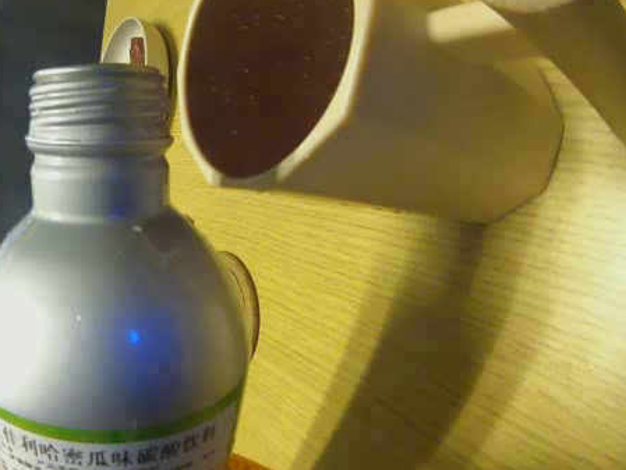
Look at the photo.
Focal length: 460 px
depth reading for the point at (469, 314): 17 centimeters
nearer item, the point at (322, 350) vs the light wood-grain table at (509, 345): the light wood-grain table at (509, 345)
the point at (272, 339) range from camera: 25 centimeters
depth reading for the point at (501, 244): 16 centimeters
depth to the point at (258, 85): 14 centimeters
